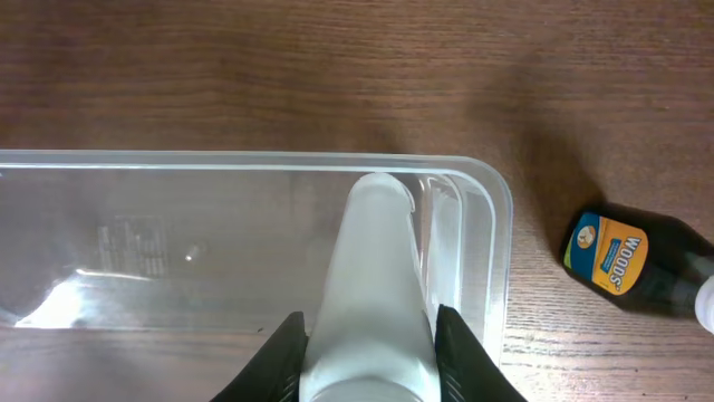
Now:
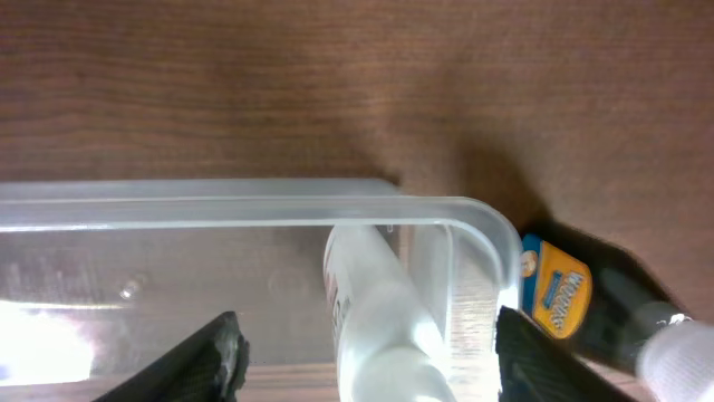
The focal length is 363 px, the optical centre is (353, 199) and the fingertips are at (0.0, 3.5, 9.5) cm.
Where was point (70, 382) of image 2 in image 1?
[138, 331]
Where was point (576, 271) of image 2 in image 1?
[633, 236]
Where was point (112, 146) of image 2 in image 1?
[237, 118]
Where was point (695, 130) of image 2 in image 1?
out of view
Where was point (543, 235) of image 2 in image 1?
[601, 212]
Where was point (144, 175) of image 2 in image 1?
[259, 144]
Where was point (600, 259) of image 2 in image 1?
[656, 225]
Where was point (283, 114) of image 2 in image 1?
[380, 98]
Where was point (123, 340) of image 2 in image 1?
[183, 298]
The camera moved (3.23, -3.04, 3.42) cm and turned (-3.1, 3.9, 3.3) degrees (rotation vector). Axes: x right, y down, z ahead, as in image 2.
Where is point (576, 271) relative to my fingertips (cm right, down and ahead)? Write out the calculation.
Match in image 1: (633, 236)
Lens distortion: small
Corrected for the turn = (633, 236) rotated by (3.1, -3.9, -3.3) degrees = (596, 200)
Parallax in y = 200 - 271 = -71 px
Pixels from centre = 200 - 199 = 1 px
Depth = (focal length * move down - pixels from centre * move ahead) / parallax = (363 * (-3.04) - 1 * 3.42) / (-71) = (-1103.52 - 3.42) / (-71) = -1106.94 / (-71) = 15.6 cm
Right of the camera = (x - centre x) * depth / focal length = (576 - 353) * 15.6 / 363 = 9.6 cm
Down from the camera = (y - centre y) * depth / focal length = (271 - 199) * 15.6 / 363 = 3.1 cm
From the fingertips = (right, down, depth) - fingertips = (9.6, 3.1, 15.6) - (0.0, 3.5, 9.5) = (9.6, -0.4, 6.1) cm
Between the fingers? no
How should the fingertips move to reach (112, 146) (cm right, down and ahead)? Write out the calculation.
Match in image 1: (237, 118)
Lens distortion: small
Corrected for the turn = (237, 118) rotated by (3.1, -3.9, -3.3) degrees = (202, 103)
Parallax in x = 202 - 112 = 90 px
Pixels from centre = 202 - 353 = -151 px
Depth = (focal length * move right - pixels from centre * move ahead) / parallax = (363 * 3.23 - (-151) * 3.42) / 90 = (1172.49 - (-516.42)) / 90 = 1688.91 / 90 = 18.8 cm
Right of the camera ~ -12.7 cm
Down from the camera ~ -2.8 cm
From the fingertips = (right, down, depth) - fingertips = (-12.7, -2.8, 18.8) - (0.0, 3.5, 9.5) = (-12.7, -6.3, 9.3) cm
Between the fingers? no
